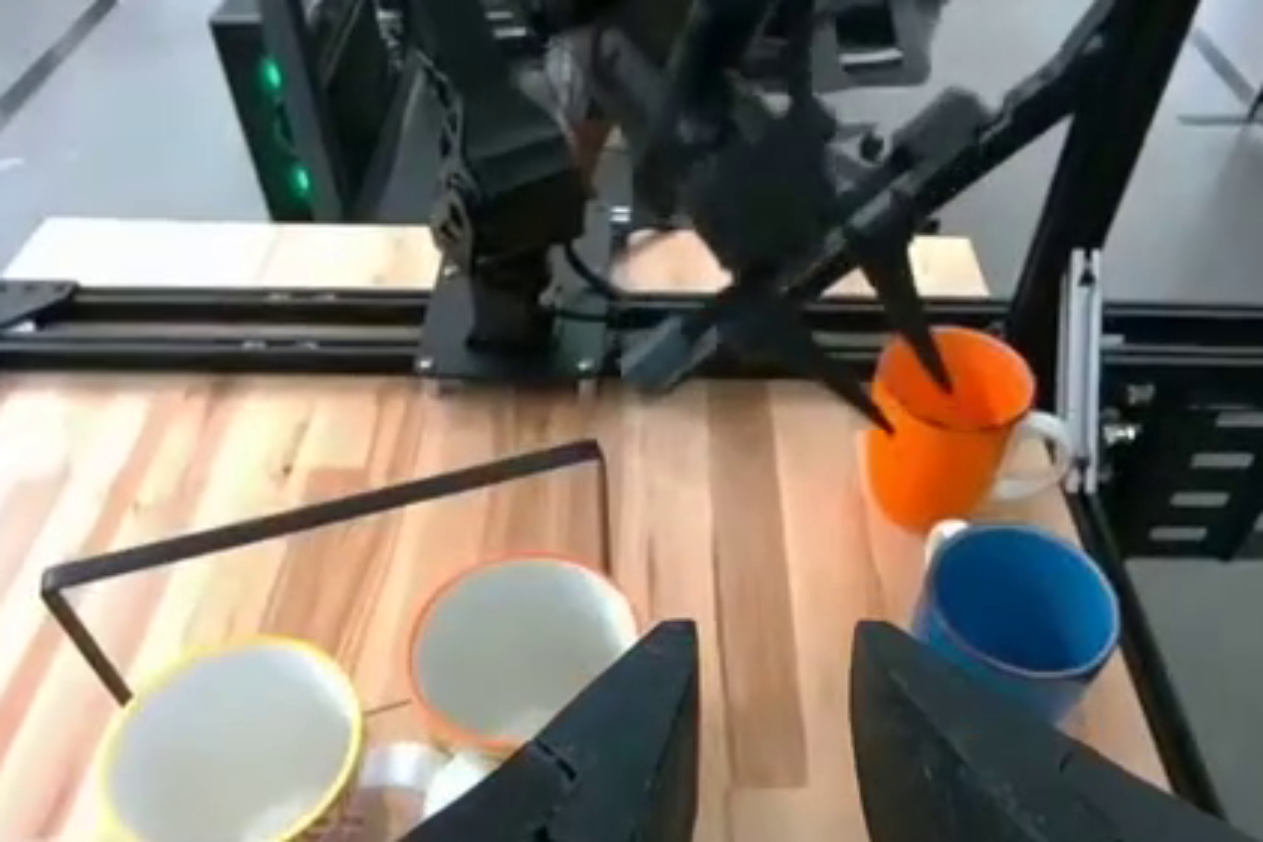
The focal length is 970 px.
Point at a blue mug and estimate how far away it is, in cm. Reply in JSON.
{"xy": [1013, 613], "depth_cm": 47.9}
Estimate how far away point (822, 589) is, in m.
0.565
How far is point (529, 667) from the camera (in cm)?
34.7
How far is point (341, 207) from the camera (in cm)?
178.9
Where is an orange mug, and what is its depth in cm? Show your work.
Location: (936, 461)
Opposite edges: (863, 450), (1035, 392)
Size in the image = √((1035 − 863)² + (450 − 392)²) = 182 px
Real size ≈ 10.2 cm
Depth = focal length × real size / size in the image = 970 × 10.2 / 182 = 54.4 cm
